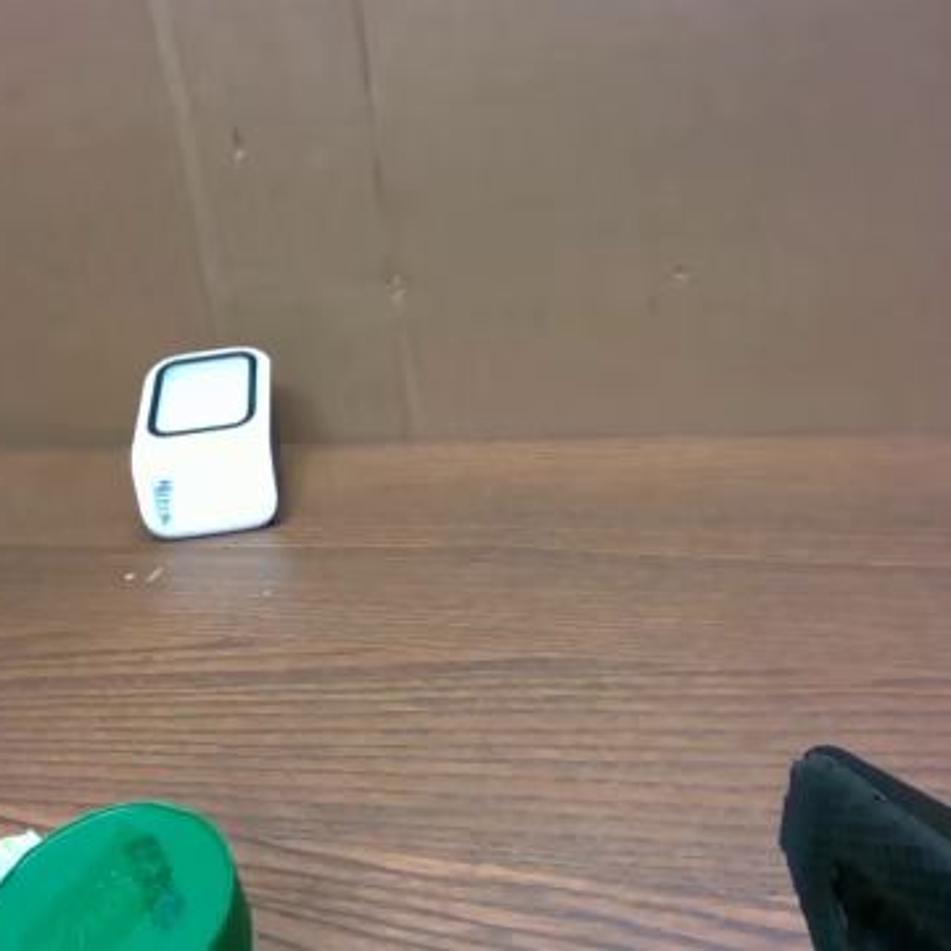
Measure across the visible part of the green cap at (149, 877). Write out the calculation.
Real size ≈ 6.2 cm
Opposite edges: (6, 877), (239, 877)
Size in the image = 239 - 6 = 233 px
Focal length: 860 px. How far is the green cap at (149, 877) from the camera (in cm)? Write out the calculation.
Depth = focal length * real size / size in the image = 860 * 6.2 / 233 = 22.9 cm
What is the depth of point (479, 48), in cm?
52.6
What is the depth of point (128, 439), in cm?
73.2
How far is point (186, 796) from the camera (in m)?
0.351
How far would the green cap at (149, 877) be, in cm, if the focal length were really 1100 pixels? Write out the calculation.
Depth = focal length * real size / size in the image = 1100 * 6.2 / 233 = 29.3 cm
